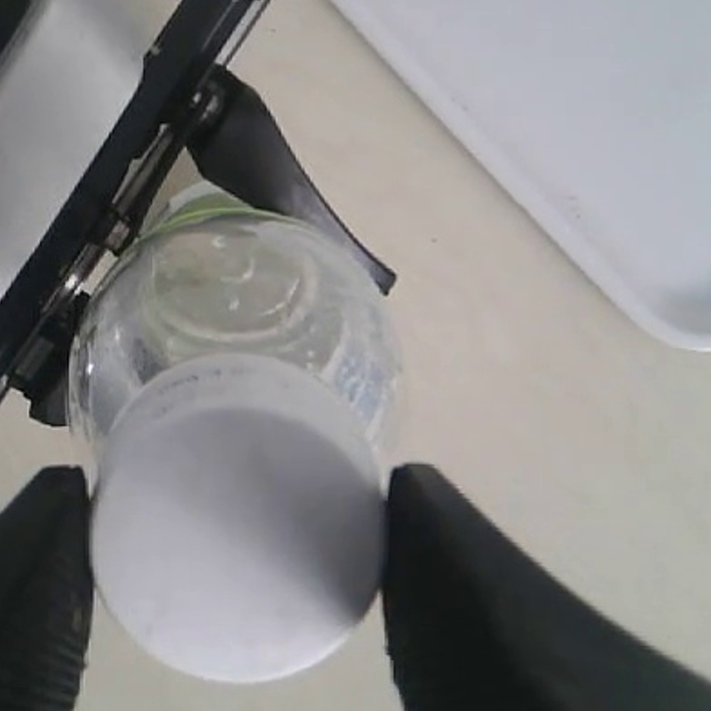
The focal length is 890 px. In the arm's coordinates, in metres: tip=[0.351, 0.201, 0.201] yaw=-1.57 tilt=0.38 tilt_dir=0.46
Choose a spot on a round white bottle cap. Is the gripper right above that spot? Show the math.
Round white bottle cap: at (236, 546)
Spot straight below the gripper: (240, 532)
Gap right in the picture ~ 0.001 m
Gap up in the picture ~ 0.001 m
Picture right, in the arm's axes = (cos(yaw), sin(yaw)) = (cos(-1.57), sin(-1.57)) = (0.001, -1.000)
Picture up, in the arm's axes = (-sin(yaw), cos(yaw)) = (1.000, 0.001)
Move = gap right * picture right + gap up * picture up = 0.001 * (0.001, -1.000) + 0.001 * (1.000, 0.001) = (0.001, -0.001) m
New position = tip + move = (0.351, 0.201) + (0.001, -0.001) = (0.352, 0.200) m
Length of the move = sqrt(0.001**2 + (-0.001)**2) = 0.001 m
Lined up (within 0.02 m)? 0.001 < 0.02, so yes
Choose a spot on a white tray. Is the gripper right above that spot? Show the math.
White tray: at (595, 86)
Spot straight below the gripper: (240, 532)
Gap right in the picture ~ 0.096 m
Gap up in the picture ~ 0.104 m
Picture right, in the arm's axes = (cos(yaw), sin(yaw)) = (cos(-1.57), sin(-1.57)) = (0.001, -1.000)
Picture up, in the arm's axes = (-sin(yaw), cos(yaw)) = (1.000, 0.001)
Move = gap right * picture right + gap up * picture up = 0.096 * (0.001, -1.000) + 0.104 * (1.000, 0.001) = (0.104, -0.096) m
New position = tip + move = (0.351, 0.201) + (0.104, -0.096) = (0.455, 0.105) m
Length of the move = sqrt(0.104**2 + (-0.096)**2) = 0.142 m
Lined up (within 0.02 m)? 0.142 >= 0.02, so no
